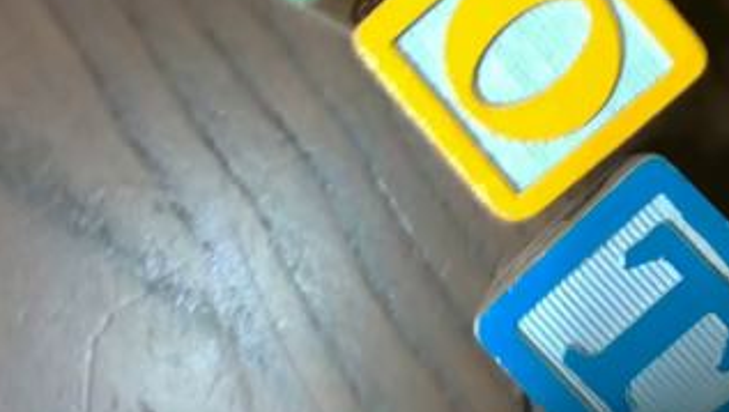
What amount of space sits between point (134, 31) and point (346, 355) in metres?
0.06

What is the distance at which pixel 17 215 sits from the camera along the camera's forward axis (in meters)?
0.13

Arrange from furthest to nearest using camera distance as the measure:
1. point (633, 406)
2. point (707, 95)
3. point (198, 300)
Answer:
point (198, 300) → point (707, 95) → point (633, 406)

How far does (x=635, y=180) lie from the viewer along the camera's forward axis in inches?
3.13

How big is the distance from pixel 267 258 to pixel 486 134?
5.2 centimetres

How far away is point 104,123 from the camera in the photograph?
129 mm

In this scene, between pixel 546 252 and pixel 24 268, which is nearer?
pixel 546 252

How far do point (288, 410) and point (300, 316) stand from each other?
0.051ft

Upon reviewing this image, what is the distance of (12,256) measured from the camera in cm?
13.5

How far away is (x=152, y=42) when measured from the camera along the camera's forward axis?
0.13 m

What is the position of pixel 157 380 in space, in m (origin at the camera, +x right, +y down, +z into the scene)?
(-0.033, 0.029, 0.129)

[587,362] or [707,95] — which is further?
[707,95]

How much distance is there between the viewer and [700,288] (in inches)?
3.07

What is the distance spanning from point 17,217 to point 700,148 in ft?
0.36

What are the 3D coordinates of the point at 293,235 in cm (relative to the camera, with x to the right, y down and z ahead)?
(-1.1, 0.5, 12.2)

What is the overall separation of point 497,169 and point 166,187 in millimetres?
63

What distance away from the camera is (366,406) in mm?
120

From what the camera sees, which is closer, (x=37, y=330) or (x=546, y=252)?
(x=546, y=252)

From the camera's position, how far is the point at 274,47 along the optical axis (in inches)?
4.75

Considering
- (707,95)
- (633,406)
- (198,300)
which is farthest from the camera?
(198,300)

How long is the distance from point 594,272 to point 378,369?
48 millimetres

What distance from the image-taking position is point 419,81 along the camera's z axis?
8.5cm

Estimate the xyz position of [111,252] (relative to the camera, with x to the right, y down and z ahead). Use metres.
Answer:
(-0.040, 0.008, 0.130)
